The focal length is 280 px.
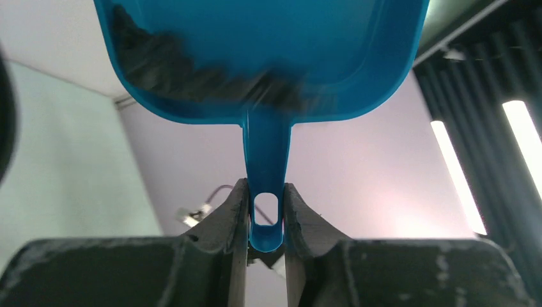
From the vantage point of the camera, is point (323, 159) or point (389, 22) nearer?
point (389, 22)

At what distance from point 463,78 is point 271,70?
8.400 feet

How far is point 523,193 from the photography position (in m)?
1.940

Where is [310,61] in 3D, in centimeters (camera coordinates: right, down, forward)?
(1.7, -4.2, 12.3)

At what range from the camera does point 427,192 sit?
87.1 centimetres

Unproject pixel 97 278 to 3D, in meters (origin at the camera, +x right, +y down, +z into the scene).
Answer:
(-0.020, 0.014, 0.031)

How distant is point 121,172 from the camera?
761 millimetres

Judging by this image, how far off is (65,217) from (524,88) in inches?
92.83

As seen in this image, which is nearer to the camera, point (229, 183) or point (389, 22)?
point (389, 22)

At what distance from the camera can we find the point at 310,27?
11.7cm

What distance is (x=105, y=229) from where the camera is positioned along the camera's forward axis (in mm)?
611

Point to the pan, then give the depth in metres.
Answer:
(192, 70), 0.115 metres

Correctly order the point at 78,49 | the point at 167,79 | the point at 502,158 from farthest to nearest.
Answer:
the point at 502,158
the point at 78,49
the point at 167,79

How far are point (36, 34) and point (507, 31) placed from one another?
93.03 inches

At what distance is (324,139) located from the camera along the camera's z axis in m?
0.872

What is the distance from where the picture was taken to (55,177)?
52.8 cm

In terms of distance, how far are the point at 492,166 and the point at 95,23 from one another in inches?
100.74

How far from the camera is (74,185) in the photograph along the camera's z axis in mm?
569
